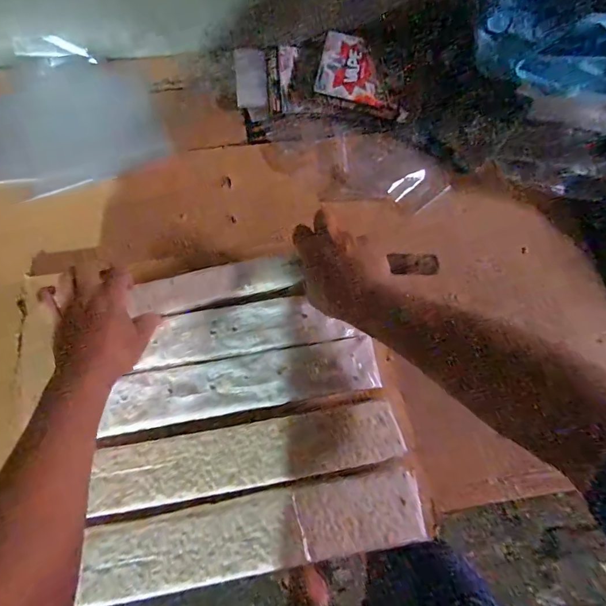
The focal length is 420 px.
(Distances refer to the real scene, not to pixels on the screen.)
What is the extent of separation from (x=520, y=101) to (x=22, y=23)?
0.749 meters

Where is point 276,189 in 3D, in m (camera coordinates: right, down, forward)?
(-0.043, -0.174, 0.626)

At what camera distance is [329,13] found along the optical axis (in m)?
0.640

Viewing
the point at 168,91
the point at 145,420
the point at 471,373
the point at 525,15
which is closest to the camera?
the point at 471,373

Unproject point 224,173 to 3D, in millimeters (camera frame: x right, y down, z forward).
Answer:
(-123, -202, 627)

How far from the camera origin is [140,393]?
0.486m

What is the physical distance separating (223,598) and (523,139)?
2.251 feet

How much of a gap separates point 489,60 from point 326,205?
0.313 metres

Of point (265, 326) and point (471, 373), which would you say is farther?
point (265, 326)

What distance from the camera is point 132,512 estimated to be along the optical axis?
0.454 metres

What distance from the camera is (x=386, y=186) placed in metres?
0.631

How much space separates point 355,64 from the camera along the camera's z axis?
2.145 feet

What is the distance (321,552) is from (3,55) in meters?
0.838

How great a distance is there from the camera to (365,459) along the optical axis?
50.5 centimetres

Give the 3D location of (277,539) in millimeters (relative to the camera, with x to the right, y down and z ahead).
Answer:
(-31, 241, 474)

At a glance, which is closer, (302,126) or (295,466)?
(295,466)

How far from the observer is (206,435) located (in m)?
0.485

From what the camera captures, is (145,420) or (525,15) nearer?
(145,420)

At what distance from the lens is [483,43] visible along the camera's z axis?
23.79 inches

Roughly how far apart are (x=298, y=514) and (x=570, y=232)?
0.539 m

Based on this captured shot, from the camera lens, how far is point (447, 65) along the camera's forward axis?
63.1cm

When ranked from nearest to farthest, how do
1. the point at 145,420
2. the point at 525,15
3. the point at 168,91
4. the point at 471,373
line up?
the point at 471,373 < the point at 145,420 < the point at 525,15 < the point at 168,91

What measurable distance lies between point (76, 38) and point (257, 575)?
763 millimetres
